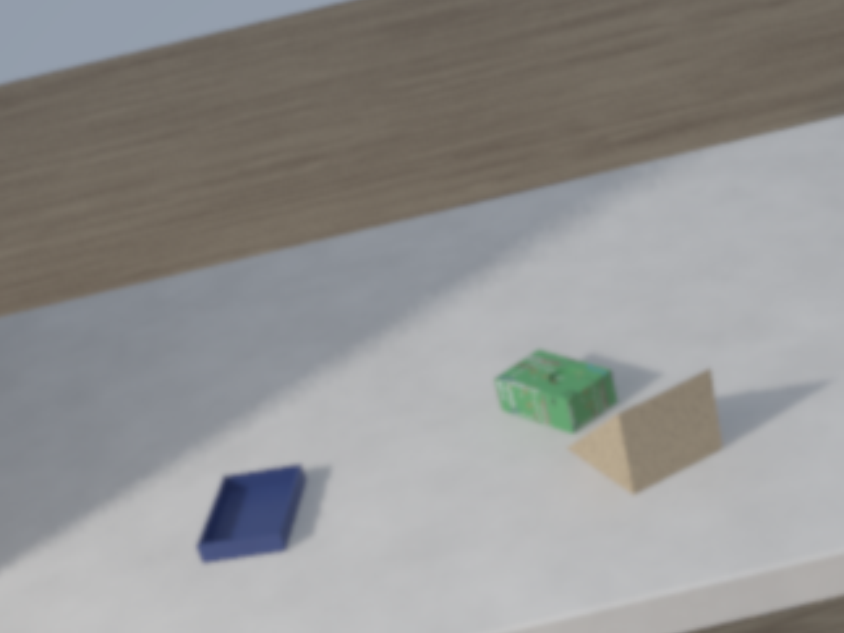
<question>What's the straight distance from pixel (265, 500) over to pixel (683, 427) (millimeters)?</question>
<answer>263</answer>
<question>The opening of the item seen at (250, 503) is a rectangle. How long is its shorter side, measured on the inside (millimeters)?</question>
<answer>48</answer>
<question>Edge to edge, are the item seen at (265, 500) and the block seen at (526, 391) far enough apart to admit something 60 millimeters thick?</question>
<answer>yes</answer>
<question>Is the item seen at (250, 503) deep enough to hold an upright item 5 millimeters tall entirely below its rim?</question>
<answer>yes</answer>
